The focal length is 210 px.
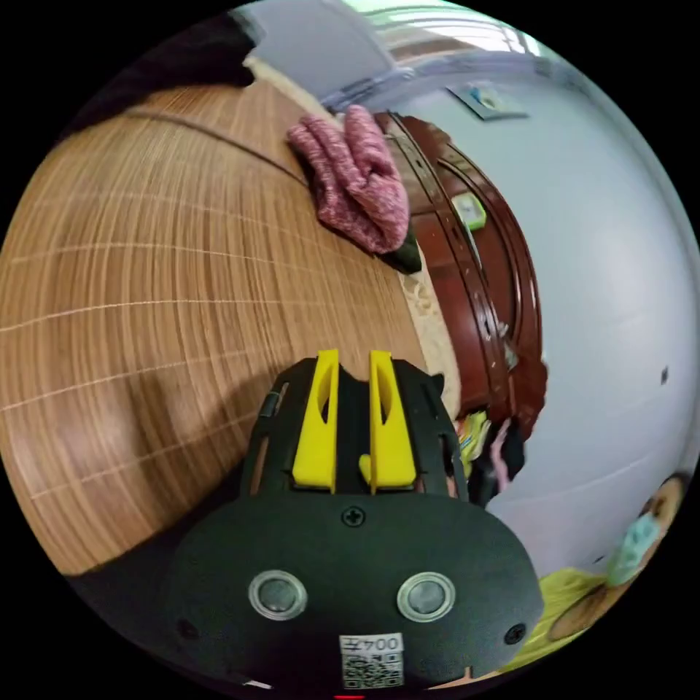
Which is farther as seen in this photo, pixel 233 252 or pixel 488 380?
pixel 488 380

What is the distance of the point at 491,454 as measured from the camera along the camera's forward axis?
2.678ft

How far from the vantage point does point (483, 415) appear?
1064 millimetres

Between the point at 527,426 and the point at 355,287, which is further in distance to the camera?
the point at 527,426

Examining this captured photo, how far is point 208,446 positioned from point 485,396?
4.201 ft

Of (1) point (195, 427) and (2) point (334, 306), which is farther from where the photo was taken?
(2) point (334, 306)

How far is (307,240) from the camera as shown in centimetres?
38.0

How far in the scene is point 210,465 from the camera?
16.4cm

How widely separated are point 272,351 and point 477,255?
4.194 feet

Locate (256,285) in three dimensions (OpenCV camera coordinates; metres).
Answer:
(-0.135, -0.100, 0.262)

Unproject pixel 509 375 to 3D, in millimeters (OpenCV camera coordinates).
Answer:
(976, 115, 1065)

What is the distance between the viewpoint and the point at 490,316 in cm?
101.6

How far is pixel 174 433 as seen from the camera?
5.67 inches

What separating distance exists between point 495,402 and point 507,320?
1.712 feet

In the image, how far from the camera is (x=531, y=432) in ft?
3.488

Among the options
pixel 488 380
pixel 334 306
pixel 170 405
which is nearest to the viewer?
pixel 170 405

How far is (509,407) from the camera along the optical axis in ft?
3.388

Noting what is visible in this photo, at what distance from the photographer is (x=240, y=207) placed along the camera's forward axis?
24.5cm

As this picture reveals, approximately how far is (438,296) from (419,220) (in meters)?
0.495

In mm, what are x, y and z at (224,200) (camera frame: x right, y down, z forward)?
(-193, -236, 221)

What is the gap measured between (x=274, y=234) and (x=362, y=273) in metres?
0.323

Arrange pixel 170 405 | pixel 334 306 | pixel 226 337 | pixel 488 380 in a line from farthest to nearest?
1. pixel 488 380
2. pixel 334 306
3. pixel 226 337
4. pixel 170 405

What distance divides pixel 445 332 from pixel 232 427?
1051 mm
